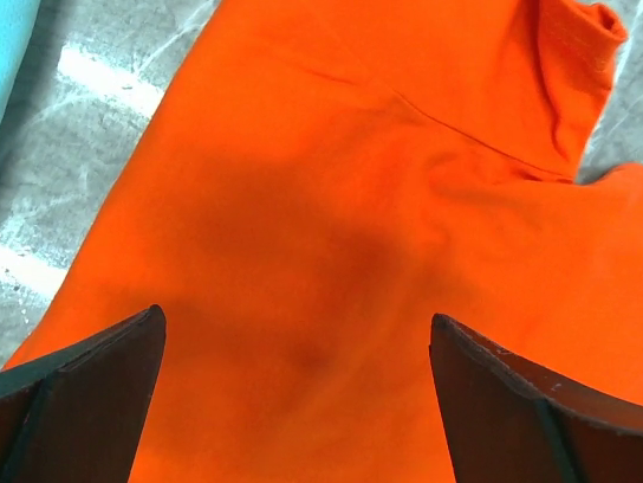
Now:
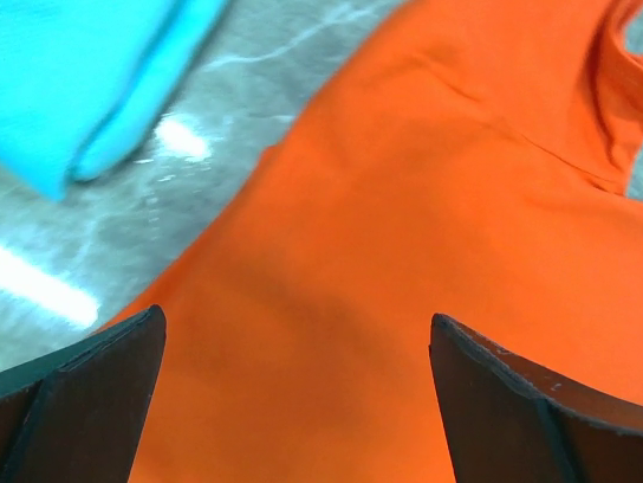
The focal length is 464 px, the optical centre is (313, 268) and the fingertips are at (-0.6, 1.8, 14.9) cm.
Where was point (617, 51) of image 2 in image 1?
[560, 0]
